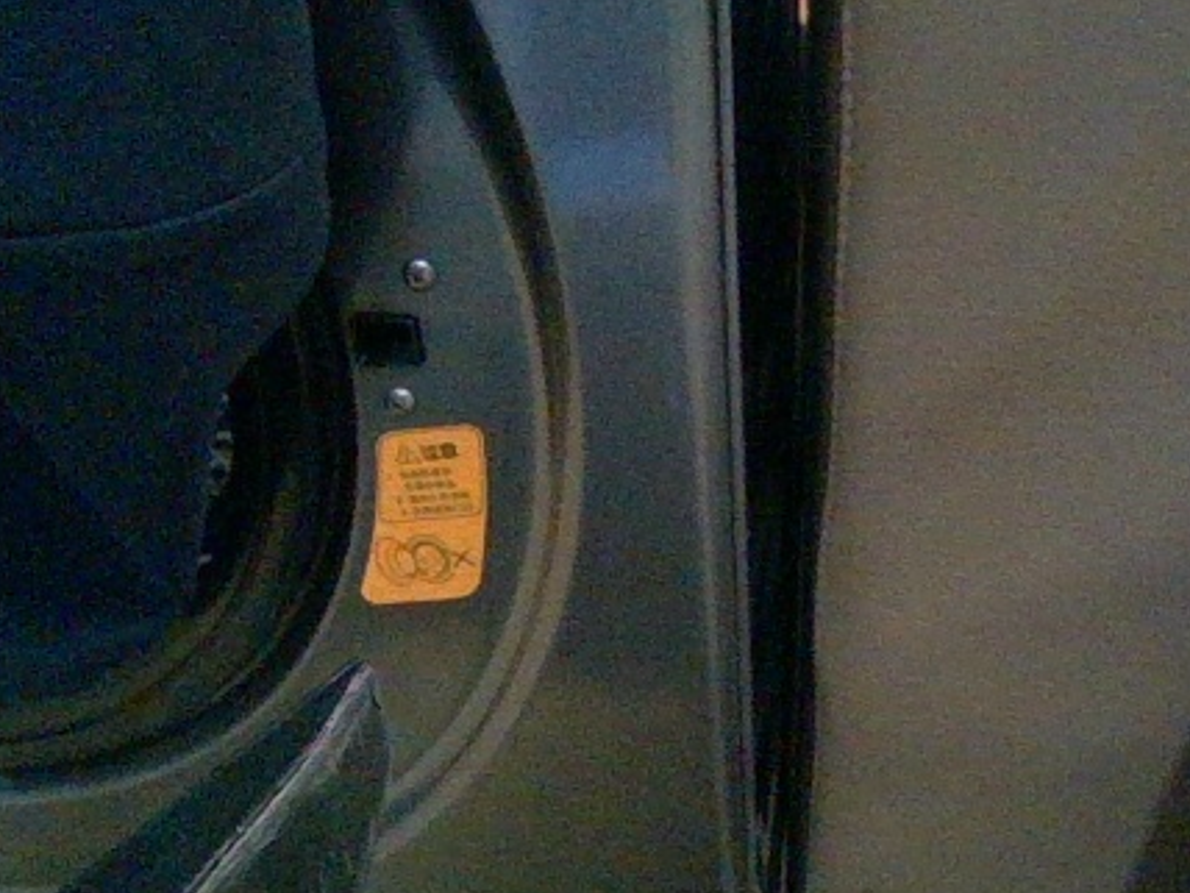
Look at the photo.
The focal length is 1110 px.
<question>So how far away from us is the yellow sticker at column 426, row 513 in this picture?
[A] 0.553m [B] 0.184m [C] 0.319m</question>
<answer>C</answer>
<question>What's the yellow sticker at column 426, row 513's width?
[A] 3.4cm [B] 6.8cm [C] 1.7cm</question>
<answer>A</answer>
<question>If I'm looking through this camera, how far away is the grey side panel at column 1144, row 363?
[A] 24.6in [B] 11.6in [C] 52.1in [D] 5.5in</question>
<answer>B</answer>
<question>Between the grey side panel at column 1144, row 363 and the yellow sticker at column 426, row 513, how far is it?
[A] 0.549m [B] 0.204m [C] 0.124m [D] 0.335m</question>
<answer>B</answer>
